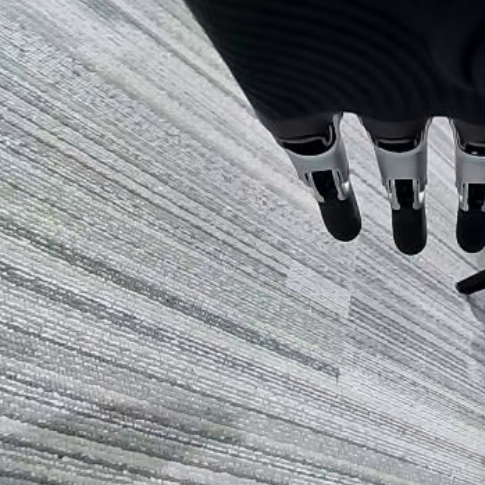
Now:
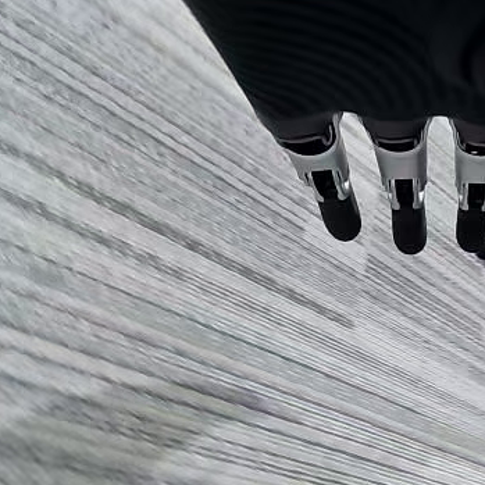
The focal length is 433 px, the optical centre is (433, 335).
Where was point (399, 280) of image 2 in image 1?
[383, 321]
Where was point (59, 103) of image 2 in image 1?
[27, 157]
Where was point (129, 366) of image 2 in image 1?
[105, 440]
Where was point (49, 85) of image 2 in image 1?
[16, 138]
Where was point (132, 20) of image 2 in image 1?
[104, 66]
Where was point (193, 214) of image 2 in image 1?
[171, 268]
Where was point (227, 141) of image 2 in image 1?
[204, 188]
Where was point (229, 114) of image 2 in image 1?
[207, 160]
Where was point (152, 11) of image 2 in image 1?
[125, 57]
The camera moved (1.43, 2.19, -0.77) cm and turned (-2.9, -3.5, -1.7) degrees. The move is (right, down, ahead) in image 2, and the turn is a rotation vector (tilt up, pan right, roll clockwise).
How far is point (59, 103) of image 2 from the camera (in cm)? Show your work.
In image 1: (27, 157)
Lens distortion: small
Without the rotation = (27, 157) rotated by (2.9, 3.5, 1.7) degrees = (71, 130)
Disparity in y = 130 − 103 = 27 px
Pixels from centre = 130 − 335 = -205 px
Depth = (focal length × move down − pixels from centre × move ahead) ÷ disparity = (433 × 2.19 − (-205) × (-0.77)) ÷ 27 = (948.27 − 157.85) ÷ 27 = 790.42 ÷ 27 = 29.3 cm
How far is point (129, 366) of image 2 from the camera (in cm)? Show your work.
In image 1: (105, 440)
Lens distortion: small
Without the rotation = (105, 440) rotated by (2.9, 3.5, 1.7) degrees = (145, 404)
Disparity in y = 404 − 366 = 38 px
Pixels from centre = 404 − 335 = 69 px
Depth = (focal length × move down − pixels from centre × move ahead) ÷ disparity = (433 × 2.19 − 69 × (-0.77)) ÷ 38 = (948.27 − (-53.13)) ÷ 38 = 1001.4 ÷ 38 = 26.4 cm
